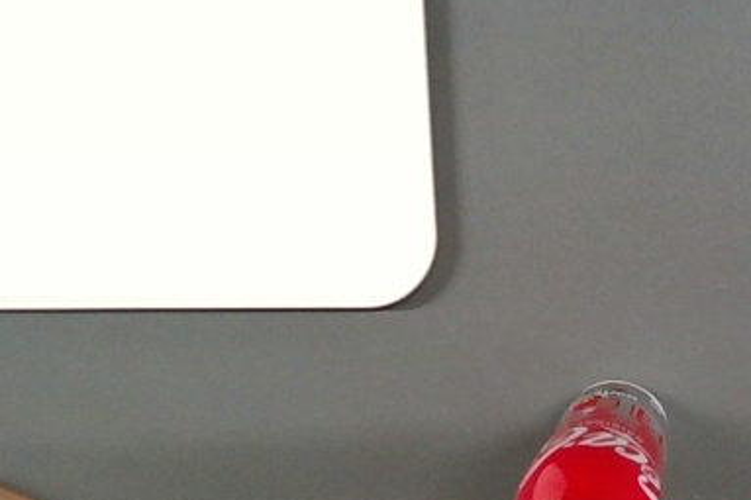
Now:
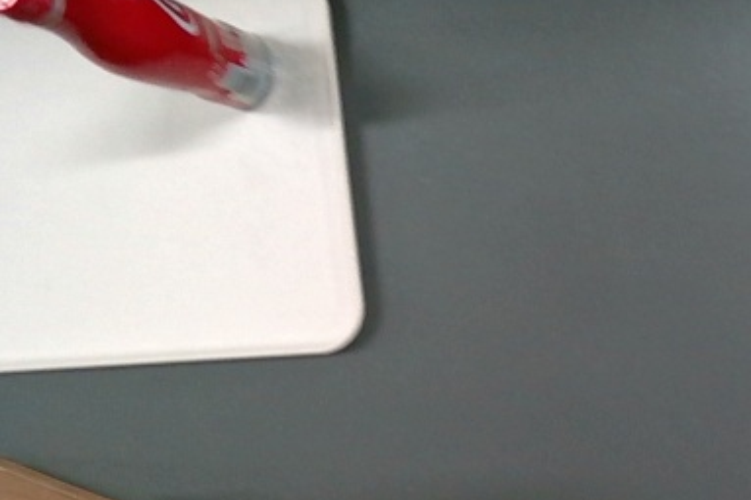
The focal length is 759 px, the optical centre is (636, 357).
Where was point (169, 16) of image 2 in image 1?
out of view
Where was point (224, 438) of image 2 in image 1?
[216, 424]
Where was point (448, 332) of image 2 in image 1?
[562, 286]
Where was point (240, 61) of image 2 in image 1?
out of view
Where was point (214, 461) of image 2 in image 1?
[200, 458]
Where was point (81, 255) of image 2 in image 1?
[6, 139]
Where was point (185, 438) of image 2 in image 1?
[158, 421]
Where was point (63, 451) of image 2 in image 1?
out of view
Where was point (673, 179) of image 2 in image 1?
out of view
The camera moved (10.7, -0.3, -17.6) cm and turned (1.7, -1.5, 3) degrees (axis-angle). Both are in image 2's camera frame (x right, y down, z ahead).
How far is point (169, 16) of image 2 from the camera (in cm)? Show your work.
Match in image 1: out of view, so can't triangulate
Estimated depth ≈ 42.3 cm
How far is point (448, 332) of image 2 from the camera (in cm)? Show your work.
Match in image 1: (562, 286)
Lens distortion: small
With the camera's turn undone = (562, 286) rotated by (-1.7, 1.5, -3) degrees = (579, 312)
Shift in x = 579 - 448 = 131 px
Pixels from centre = 579 - 636 = -57 px
Depth = (focal length × move right - pixels from centre × move ahead) / shift = (759 × 10.7 - (-57) × (-17.6)) / 131 = (8121.3 - 1003.2) / 131 = 7118.1 / 131 = 54.3 cm
